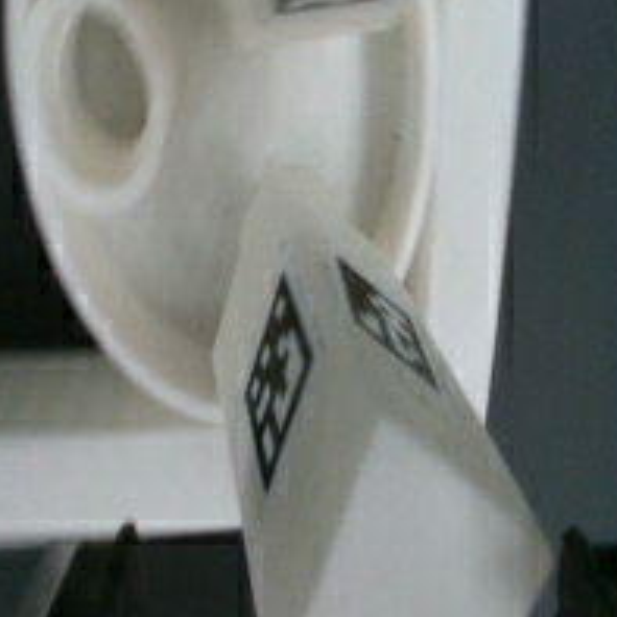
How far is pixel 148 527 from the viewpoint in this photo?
0.480ft

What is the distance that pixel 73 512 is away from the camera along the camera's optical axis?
14.3 cm

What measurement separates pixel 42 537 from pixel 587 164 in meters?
0.184

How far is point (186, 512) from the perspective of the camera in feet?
0.479

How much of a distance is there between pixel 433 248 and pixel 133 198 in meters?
0.081

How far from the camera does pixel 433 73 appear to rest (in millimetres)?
124

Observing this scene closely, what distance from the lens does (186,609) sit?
19.1 cm

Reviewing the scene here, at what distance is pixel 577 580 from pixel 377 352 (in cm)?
3.7

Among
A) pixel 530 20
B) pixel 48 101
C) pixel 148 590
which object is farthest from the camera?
pixel 148 590

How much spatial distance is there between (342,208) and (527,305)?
0.075 meters

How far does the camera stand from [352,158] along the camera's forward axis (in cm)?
14.6

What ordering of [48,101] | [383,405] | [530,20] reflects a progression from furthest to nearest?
1. [530,20]
2. [48,101]
3. [383,405]

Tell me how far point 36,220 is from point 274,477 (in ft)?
0.334

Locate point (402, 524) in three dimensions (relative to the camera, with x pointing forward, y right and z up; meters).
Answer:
(0.078, 0.015, -0.019)

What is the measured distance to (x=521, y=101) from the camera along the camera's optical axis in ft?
0.524

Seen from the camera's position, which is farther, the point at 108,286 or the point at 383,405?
the point at 108,286

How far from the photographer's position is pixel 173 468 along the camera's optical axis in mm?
143

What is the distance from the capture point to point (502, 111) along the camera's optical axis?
0.419ft

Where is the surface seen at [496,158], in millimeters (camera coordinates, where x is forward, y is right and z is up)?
(130, 50, 22)

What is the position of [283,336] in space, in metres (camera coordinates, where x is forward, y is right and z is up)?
(0.094, -0.005, -0.003)

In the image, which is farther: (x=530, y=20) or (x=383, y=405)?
(x=530, y=20)

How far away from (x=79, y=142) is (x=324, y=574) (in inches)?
3.87
